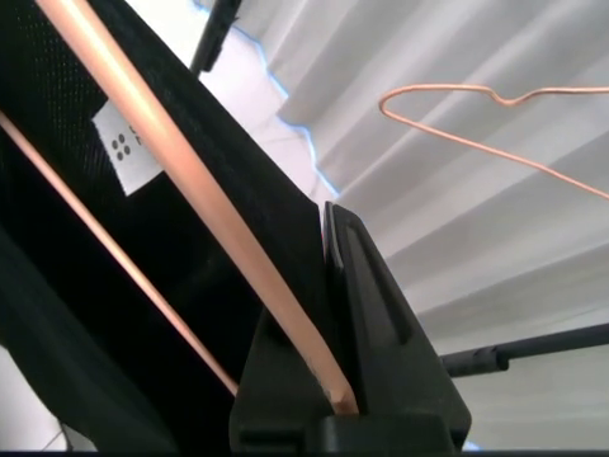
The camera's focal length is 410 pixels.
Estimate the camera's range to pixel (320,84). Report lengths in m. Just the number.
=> 1.455
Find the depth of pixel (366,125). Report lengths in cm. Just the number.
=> 142.7
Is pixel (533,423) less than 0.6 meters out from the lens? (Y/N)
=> N
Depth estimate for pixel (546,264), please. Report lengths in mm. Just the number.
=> 1062
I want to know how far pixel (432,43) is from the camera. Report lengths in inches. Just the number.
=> 45.5
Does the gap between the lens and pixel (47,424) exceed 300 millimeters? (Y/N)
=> Y
